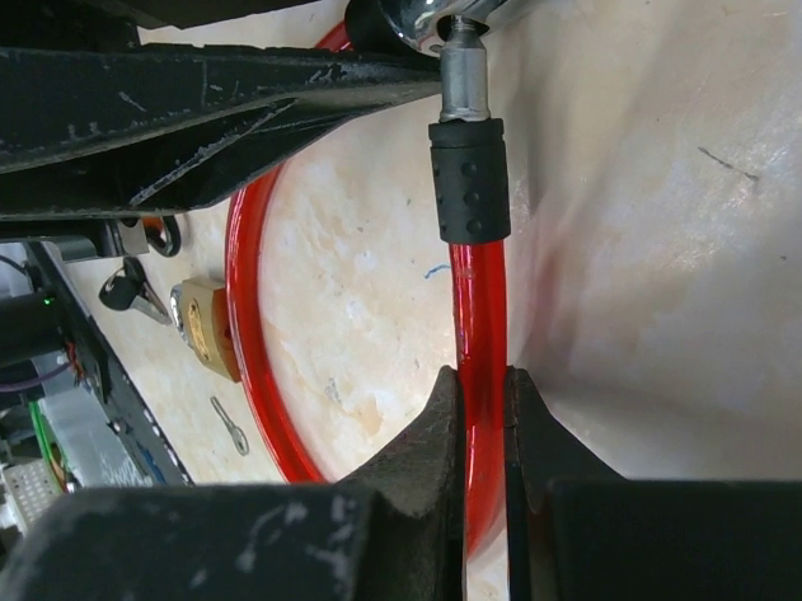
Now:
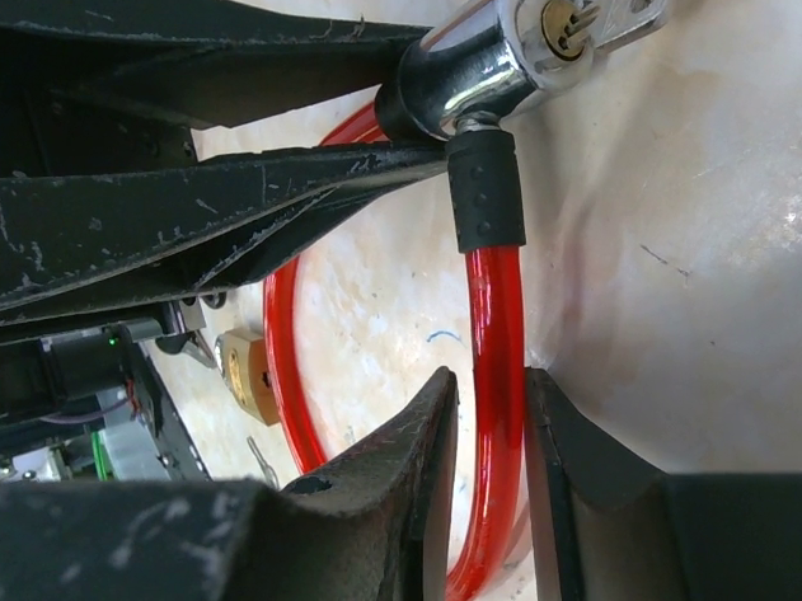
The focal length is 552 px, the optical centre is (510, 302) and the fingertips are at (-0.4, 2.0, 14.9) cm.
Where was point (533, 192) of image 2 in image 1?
[566, 89]
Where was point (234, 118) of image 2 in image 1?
[188, 18]
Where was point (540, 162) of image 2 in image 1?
[577, 53]
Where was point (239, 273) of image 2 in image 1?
[187, 197]
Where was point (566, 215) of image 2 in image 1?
[604, 119]
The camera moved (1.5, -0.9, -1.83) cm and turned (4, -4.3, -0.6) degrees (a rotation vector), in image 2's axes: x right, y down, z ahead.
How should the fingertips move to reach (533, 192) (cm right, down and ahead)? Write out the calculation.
In image 1: (566, 89)
Lens distortion: small
Without the rotation = (566, 89) rotated by (-4, 4.3, 0.6) degrees = (608, 131)
Shift in x = 608 - 533 = 75 px
Pixels from centre = 608 - 510 = 98 px
Depth = (focal length * move right - pixels from centre * move ahead) / shift = (552 * 1.5 - 98 * (-1.83)) / 75 = (828 - (-179.34)) / 75 = 1007.34 / 75 = 13.4 cm
Right of the camera = (x - centre x) * depth / focal length = (533 - 510) * 13.4 / 552 = 0.6 cm
Down from the camera = (y - centre y) * depth / focal length = (192 - 302) * 13.4 / 552 = -2.7 cm
Offset = (right, down, depth) - fingertips = (0.6, -2.7, 13.4) - (-0.4, 2.0, 14.9) = (1.0, -4.7, -1.5) cm
Between the fingers? no
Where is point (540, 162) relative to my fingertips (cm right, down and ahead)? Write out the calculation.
In image 1: (577, 53)
Lens distortion: small
Without the rotation = (577, 53) rotated by (-4, 4.3, 0.6) degrees = (619, 96)
Shift in x = 619 - 540 = 79 px
Pixels from centre = 619 - 510 = 109 px
Depth = (focal length * move right - pixels from centre * move ahead) / shift = (552 * 1.5 - 109 * (-1.83)) / 79 = (828 - (-199.47)) / 79 = 1027.47 / 79 = 13.0 cm
Right of the camera = (x - centre x) * depth / focal length = (540 - 510) * 13.0 / 552 = 0.7 cm
Down from the camera = (y - centre y) * depth / focal length = (162 - 302) * 13.0 / 552 = -3.3 cm
Offset = (right, down, depth) - fingertips = (0.7, -3.3, 13.0) - (-0.4, 2.0, 14.9) = (1.1, -5.3, -1.9) cm
Between the fingers? no
